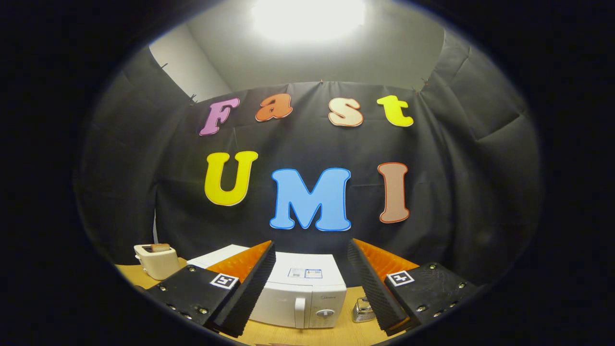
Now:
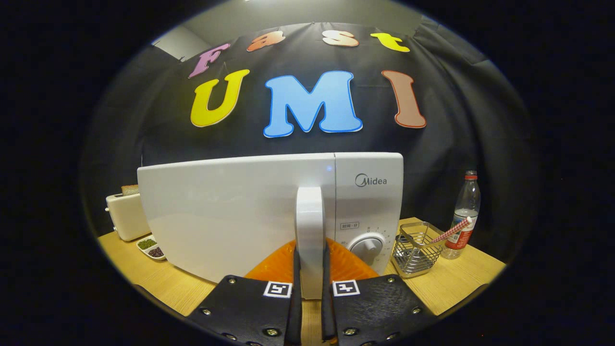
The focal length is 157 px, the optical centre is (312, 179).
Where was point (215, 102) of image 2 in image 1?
[227, 182]
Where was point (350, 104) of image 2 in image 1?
[343, 206]
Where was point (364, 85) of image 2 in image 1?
[359, 184]
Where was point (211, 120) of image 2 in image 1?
[224, 202]
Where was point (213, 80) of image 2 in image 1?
[223, 152]
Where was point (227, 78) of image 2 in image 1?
[237, 156]
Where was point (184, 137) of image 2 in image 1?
[197, 201]
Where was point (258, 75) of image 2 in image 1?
[266, 158]
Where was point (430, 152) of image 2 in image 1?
[407, 240]
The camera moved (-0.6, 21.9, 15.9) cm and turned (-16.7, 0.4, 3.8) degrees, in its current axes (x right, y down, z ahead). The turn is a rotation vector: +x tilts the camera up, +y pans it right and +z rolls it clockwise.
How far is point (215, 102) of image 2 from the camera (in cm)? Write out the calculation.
In image 1: (227, 182)
Lens distortion: too large to triangulate
Estimated depth ≈ 49.9 cm
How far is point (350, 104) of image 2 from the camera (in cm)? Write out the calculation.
In image 1: (343, 206)
Lens distortion: too large to triangulate
Estimated depth ≈ 45.9 cm
